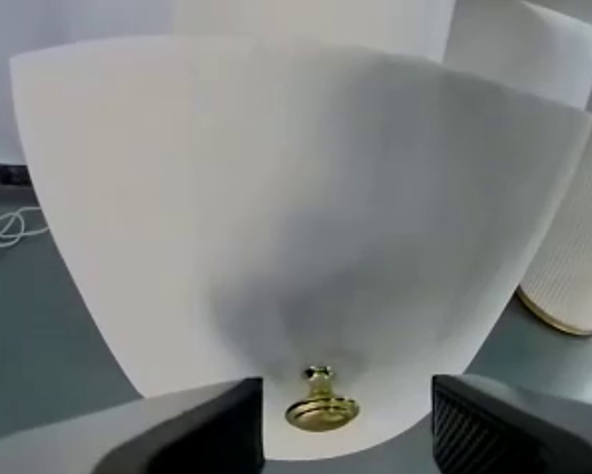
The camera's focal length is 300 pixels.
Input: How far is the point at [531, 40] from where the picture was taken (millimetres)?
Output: About 572 millimetres.
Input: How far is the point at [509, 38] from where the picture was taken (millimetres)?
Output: About 587 millimetres.
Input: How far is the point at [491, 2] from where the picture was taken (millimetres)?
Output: About 550 millimetres.
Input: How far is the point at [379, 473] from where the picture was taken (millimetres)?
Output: About 383 millimetres.
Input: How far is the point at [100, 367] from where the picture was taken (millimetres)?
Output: About 527 millimetres.
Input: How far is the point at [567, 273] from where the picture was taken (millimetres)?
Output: About 516 millimetres.
